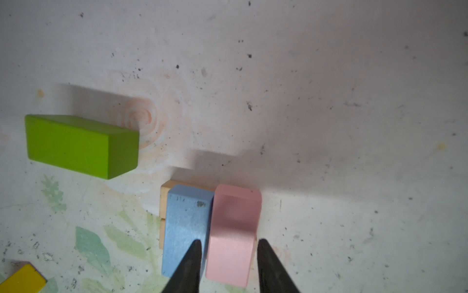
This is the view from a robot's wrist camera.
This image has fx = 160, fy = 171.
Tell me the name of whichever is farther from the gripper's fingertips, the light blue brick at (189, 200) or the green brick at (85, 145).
The green brick
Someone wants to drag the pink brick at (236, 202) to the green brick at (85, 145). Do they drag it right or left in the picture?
Left
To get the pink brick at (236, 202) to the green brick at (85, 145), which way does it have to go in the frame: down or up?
Up
